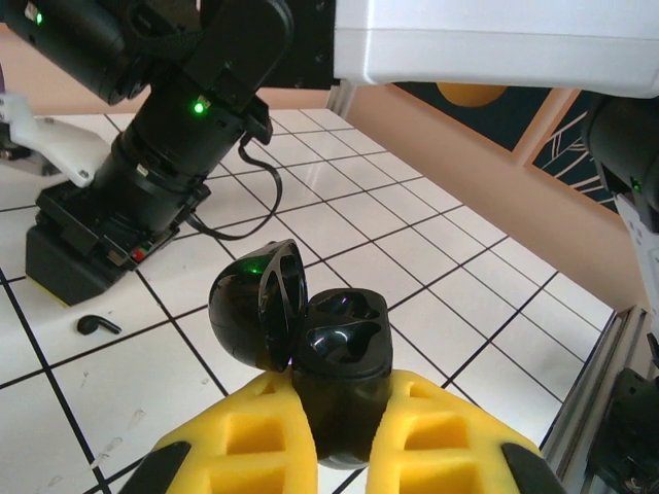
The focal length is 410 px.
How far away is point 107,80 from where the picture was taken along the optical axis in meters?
0.217

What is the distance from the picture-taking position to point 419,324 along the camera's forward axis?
47.1 centimetres

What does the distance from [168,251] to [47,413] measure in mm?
193

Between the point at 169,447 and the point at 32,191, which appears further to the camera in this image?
the point at 32,191

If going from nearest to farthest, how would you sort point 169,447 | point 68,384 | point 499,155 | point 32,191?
point 169,447, point 68,384, point 32,191, point 499,155

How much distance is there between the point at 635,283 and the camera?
2.218 ft

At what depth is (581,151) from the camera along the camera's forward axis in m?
0.683

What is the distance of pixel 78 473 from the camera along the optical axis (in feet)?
0.845

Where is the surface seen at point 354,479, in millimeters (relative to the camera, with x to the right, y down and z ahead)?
(21, 177, 311)

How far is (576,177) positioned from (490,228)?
0.540 ft

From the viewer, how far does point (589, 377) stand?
49.5 centimetres

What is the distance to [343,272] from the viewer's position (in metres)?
0.501

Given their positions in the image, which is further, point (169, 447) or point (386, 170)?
point (386, 170)

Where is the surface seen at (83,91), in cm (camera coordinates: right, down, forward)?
(-35.1, -22.8, 58.1)

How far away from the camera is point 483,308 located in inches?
21.10

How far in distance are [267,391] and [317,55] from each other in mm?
172

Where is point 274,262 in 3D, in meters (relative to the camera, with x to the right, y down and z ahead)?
(-0.012, 0.003, 0.090)

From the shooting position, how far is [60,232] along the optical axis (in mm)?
262

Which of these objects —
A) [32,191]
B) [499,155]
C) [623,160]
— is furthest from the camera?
[499,155]

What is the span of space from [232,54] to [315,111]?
748 mm

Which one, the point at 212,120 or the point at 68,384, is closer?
the point at 212,120

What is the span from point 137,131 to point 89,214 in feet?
0.194

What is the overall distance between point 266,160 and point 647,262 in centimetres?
51.6
